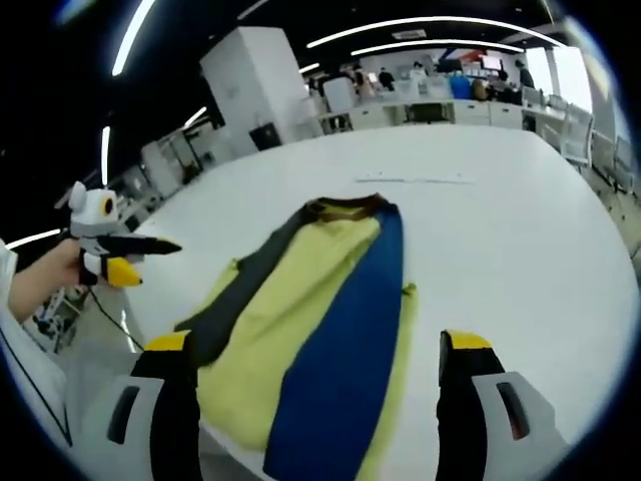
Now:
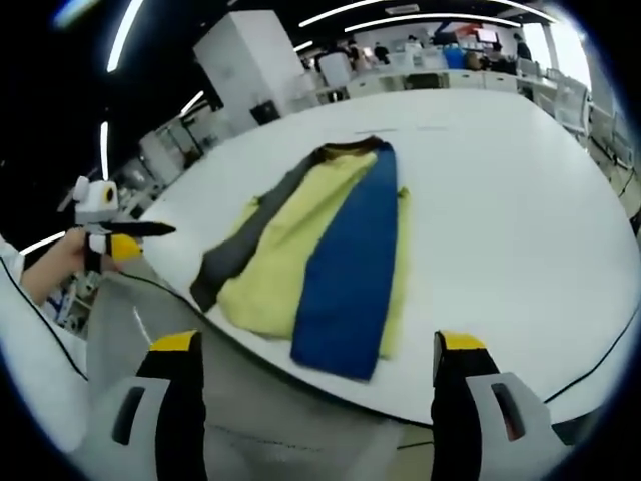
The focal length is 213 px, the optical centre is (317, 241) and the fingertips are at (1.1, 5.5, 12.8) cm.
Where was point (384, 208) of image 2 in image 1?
[384, 309]
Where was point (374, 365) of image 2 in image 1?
[354, 480]
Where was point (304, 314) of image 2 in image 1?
[280, 429]
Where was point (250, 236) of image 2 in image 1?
[225, 317]
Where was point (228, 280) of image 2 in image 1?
[200, 368]
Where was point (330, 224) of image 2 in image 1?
[317, 327]
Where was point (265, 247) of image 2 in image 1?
[240, 338]
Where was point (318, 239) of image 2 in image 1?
[303, 344]
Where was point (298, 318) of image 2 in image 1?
[273, 431]
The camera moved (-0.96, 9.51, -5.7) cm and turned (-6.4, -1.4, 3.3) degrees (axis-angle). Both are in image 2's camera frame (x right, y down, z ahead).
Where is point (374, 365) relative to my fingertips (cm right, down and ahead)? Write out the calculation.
Match in image 1: (354, 480)
Lens distortion: too large to triangulate
Depth ~ 15.7 cm
Right of the camera ~ 5.0 cm
Down from the camera ~ 10.8 cm
Offset = (right, down, depth) - fingertips = (5.0, 10.8, 15.7) - (1.1, 5.5, 12.8) = (3.9, 5.3, 2.9) cm
Between the fingers? no
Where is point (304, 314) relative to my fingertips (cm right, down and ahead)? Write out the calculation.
Match in image 1: (280, 429)
Lens distortion: too large to triangulate
Depth ~ 21.2 cm
Right of the camera ~ -1.3 cm
Down from the camera ~ 7.6 cm
Offset = (right, down, depth) - fingertips = (-1.3, 7.6, 21.2) - (1.1, 5.5, 12.8) = (-2.4, 2.1, 8.4) cm
Between the fingers? no
